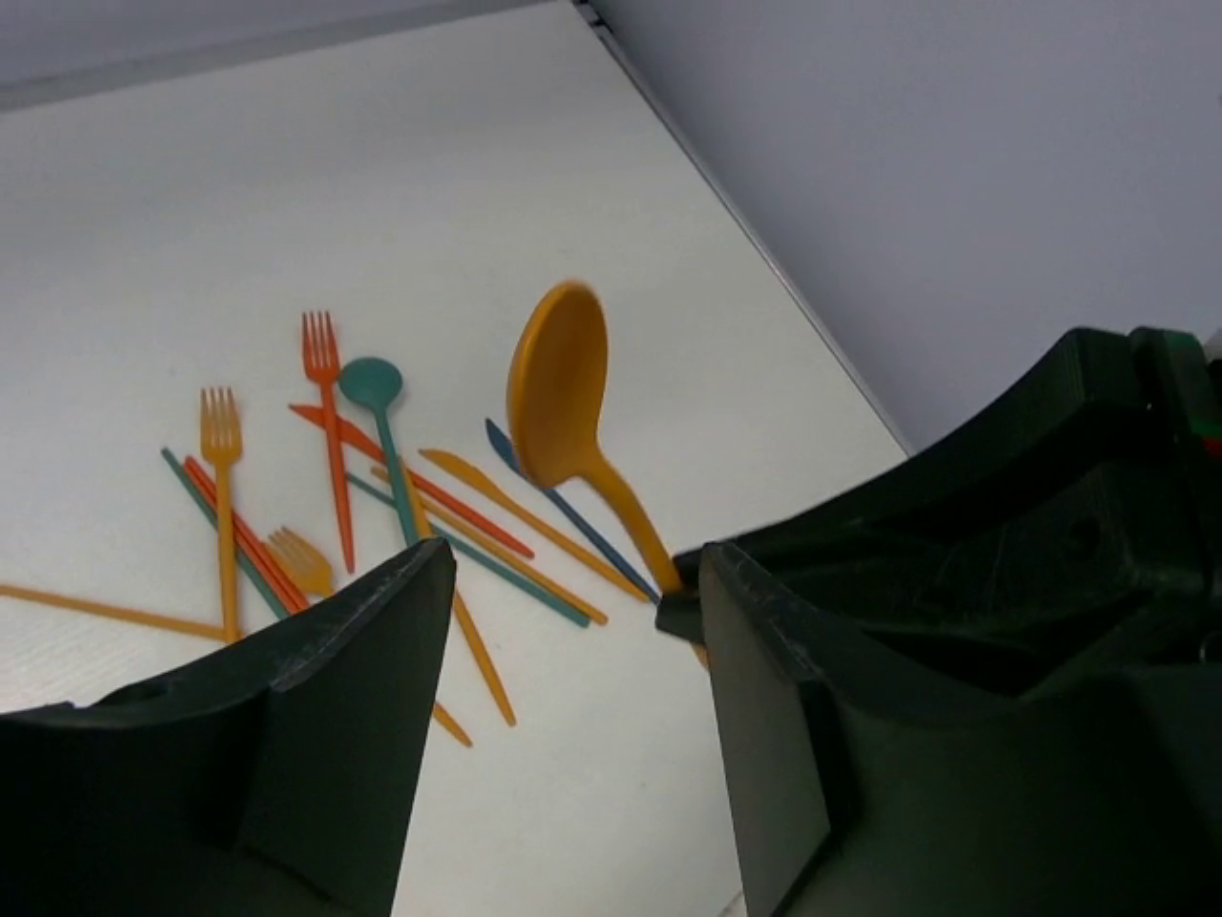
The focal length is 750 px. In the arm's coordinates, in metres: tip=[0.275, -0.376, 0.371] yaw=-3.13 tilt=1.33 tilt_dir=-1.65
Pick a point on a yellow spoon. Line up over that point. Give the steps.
Yellow spoon: at (558, 373)
Where the gripper would land: (378, 723)
Gap right in the image ≈ -0.008 m (measured parallel to the ground, though from here the point appears right of the landing spot)
Gap up in the image ≈ 0.035 m
Image right, in the arm's axes = (cos(yaw), sin(yaw)) = (cos(-3.13), sin(-3.13)) = (-1.000, -0.012)
Image up, in the arm's axes = (-sin(yaw), cos(yaw)) = (0.012, -1.000)
Move = gap right × image right + gap up × image up = -0.008 × (-1.000, -0.012) + 0.035 × (0.012, -1.000) = (0.008, -0.035) m
Goal = tip + move = (0.275, -0.376) + (0.008, -0.035) = (0.283, -0.411) m
Length of the move = √(0.008² + (-0.035)²) = 0.036 m
Lined up before the move (within 0.02 m)? 0.036 ≥ 0.02, so no
